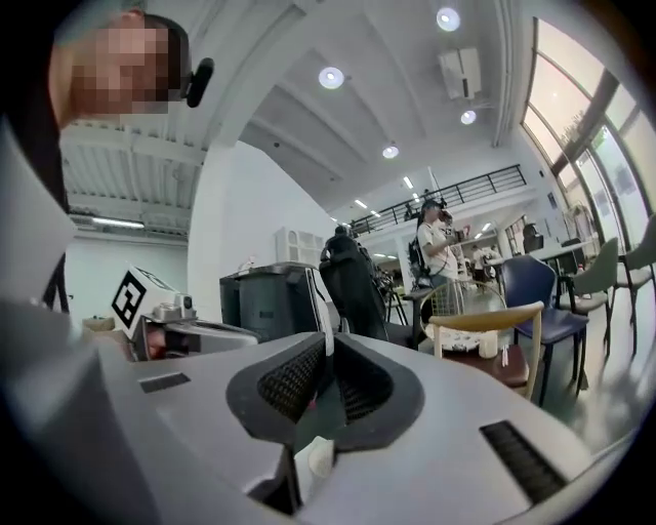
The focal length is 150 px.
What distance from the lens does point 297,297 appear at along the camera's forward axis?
1.099 metres

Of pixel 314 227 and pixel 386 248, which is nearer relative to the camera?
pixel 314 227

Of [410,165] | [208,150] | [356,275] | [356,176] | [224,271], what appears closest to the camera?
[356,275]

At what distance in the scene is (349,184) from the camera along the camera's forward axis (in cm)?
645.1

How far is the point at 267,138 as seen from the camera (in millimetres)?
4365

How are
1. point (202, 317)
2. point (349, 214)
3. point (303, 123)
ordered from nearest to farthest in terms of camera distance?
point (202, 317), point (303, 123), point (349, 214)

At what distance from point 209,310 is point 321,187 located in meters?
6.622

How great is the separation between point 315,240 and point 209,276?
2.236 m

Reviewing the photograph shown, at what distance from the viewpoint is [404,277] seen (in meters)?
5.152

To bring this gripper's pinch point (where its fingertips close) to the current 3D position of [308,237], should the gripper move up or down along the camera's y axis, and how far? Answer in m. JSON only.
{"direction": "up", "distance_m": 0.436}

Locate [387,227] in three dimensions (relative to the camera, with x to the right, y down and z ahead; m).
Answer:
(2.264, -1.162, 5.743)

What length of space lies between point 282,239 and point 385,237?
14.487 ft

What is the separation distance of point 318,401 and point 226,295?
1245 millimetres

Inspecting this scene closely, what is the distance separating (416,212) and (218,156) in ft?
19.850

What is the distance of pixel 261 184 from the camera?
2635mm

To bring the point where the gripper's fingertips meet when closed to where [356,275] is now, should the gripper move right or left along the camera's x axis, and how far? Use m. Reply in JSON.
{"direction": "right", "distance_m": 0.148}

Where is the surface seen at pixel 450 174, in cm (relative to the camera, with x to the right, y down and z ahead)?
(431.1, -293.3, 432.6)

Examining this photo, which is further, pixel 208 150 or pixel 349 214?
pixel 349 214

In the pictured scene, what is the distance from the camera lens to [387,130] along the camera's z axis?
4.345 m

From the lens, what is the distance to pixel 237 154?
2.296m

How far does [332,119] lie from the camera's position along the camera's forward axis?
406.2 cm

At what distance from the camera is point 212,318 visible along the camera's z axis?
97.1 centimetres

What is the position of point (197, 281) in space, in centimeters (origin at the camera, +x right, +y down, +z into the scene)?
(-98.5, 18.2, 94.9)

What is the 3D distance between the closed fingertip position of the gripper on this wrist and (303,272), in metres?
1.124

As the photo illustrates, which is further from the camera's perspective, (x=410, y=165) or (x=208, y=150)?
(x=410, y=165)

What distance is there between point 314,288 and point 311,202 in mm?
2936

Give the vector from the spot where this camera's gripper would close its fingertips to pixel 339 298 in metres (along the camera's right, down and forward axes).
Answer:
(0.072, 0.209, 0.847)
